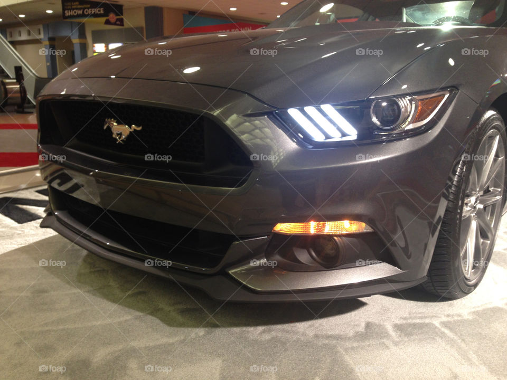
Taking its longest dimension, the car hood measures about 1.33 m.
